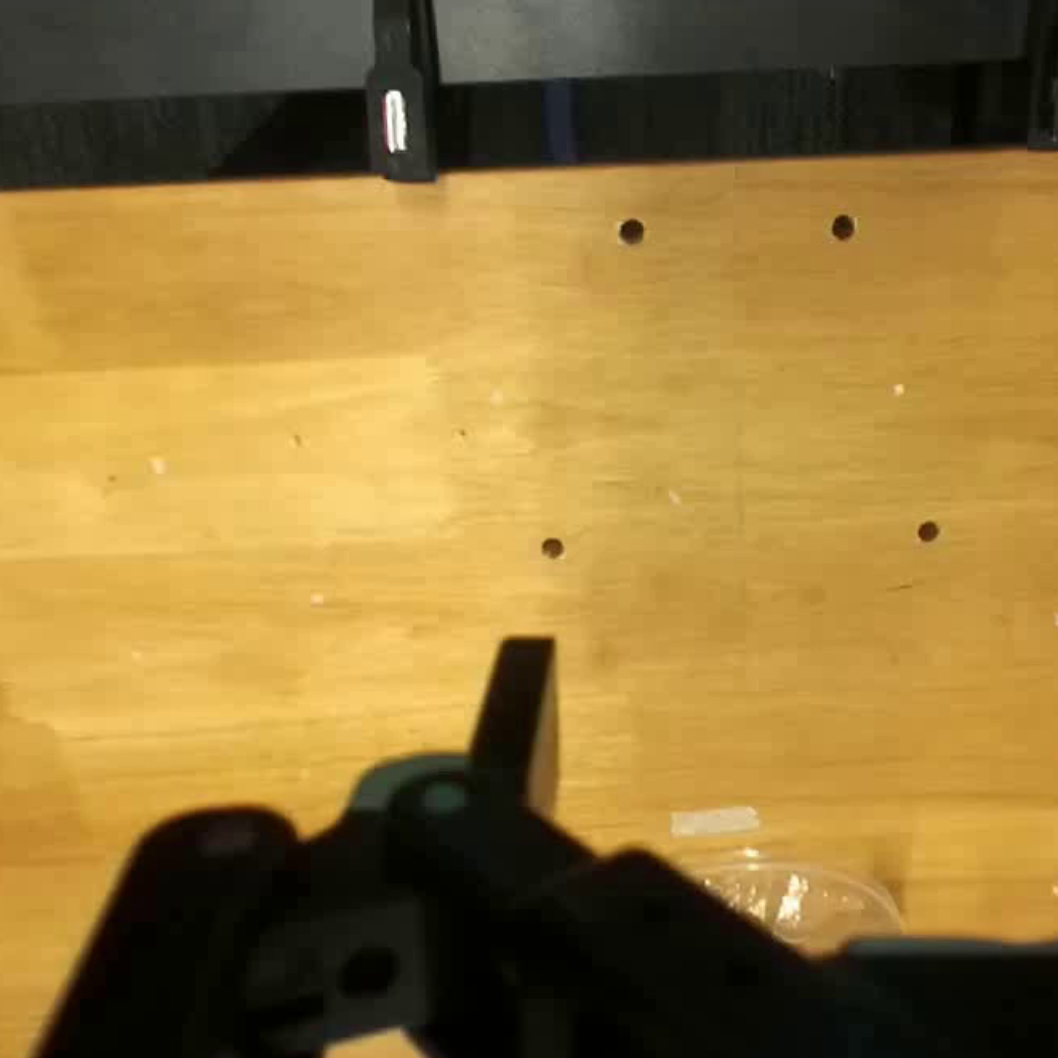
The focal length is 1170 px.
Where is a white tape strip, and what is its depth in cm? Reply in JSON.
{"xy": [716, 820], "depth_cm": 55.6}
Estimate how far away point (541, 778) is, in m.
0.13
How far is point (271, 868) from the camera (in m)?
0.10
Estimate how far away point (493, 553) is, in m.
0.50
